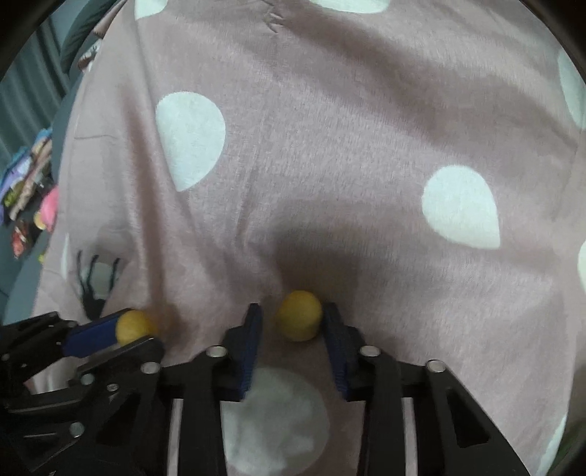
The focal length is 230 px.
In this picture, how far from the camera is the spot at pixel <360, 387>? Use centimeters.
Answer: 6 cm from the camera.
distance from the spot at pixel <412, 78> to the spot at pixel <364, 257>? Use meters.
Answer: Somewhere around 0.11 m.
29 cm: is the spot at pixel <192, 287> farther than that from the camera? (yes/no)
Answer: No
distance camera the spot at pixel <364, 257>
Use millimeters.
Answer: Roughly 116 mm.
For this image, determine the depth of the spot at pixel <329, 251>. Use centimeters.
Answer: Estimated at 12 cm.
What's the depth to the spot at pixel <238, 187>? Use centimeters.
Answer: 13 cm, roughly.
